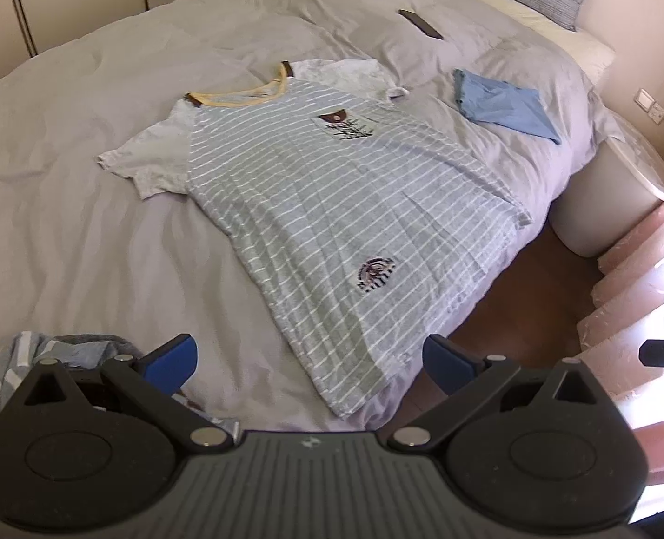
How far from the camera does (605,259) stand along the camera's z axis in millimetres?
1167

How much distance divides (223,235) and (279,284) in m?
0.120

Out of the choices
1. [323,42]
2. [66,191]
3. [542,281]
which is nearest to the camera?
[66,191]

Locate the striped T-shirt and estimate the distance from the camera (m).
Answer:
(317, 216), 0.496 m

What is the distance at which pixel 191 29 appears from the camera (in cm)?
84.0

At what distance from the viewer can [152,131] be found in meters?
0.564

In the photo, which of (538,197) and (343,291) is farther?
(538,197)

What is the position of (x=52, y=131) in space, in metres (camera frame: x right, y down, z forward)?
(-0.628, -0.308, 0.544)

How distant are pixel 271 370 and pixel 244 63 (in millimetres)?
745

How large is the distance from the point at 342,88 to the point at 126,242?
0.572 metres

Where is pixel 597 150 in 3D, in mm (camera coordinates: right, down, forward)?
(986, -418, 935)

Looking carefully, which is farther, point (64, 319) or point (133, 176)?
point (133, 176)

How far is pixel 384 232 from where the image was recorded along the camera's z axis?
49.4 cm

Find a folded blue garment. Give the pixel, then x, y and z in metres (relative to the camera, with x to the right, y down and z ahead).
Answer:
[498, 103], at (0.441, -0.425, 0.751)

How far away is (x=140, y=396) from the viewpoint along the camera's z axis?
0.067 metres

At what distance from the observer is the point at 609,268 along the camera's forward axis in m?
1.147

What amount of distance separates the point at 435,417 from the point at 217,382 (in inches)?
13.85

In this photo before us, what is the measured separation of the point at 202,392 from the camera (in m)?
0.360

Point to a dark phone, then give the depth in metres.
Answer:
(420, 23), 0.854 metres

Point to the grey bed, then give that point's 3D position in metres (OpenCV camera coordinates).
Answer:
(62,188), at (-0.489, -0.143, 0.476)

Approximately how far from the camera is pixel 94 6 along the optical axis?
1199 mm
